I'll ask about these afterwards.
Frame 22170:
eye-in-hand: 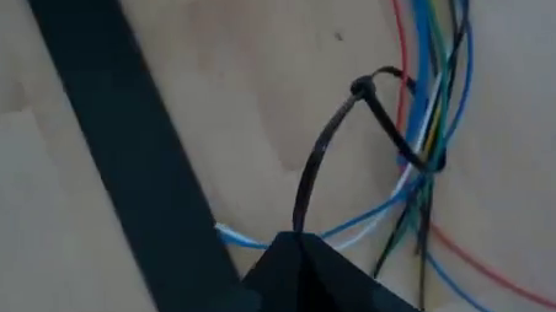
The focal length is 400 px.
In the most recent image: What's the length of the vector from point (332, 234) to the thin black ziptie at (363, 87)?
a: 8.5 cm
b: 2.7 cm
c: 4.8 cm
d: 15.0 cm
a: 8.5 cm
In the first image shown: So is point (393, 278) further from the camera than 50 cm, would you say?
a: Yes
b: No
b: No
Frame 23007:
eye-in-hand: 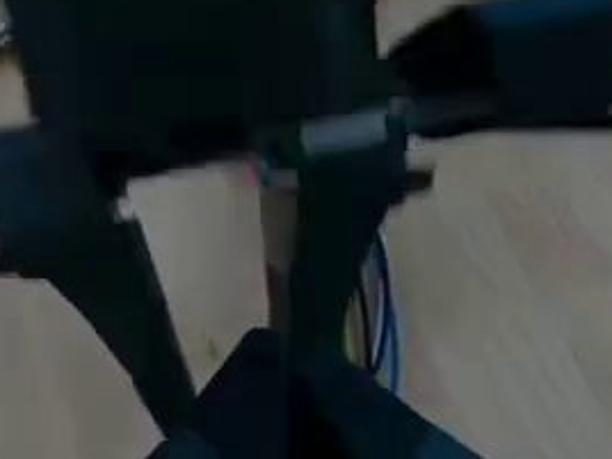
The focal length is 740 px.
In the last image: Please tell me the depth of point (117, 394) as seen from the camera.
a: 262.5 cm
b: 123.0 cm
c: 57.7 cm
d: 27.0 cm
d: 27.0 cm
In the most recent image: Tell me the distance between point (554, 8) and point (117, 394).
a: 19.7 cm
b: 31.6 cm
a: 19.7 cm
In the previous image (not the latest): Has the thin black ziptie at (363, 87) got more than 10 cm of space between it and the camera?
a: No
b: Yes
b: Yes
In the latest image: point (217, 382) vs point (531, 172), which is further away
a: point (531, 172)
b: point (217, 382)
a: point (531, 172)
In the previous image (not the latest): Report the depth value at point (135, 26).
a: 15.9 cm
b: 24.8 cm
b: 24.8 cm
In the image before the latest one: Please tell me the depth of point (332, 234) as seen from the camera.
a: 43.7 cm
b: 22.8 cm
b: 22.8 cm
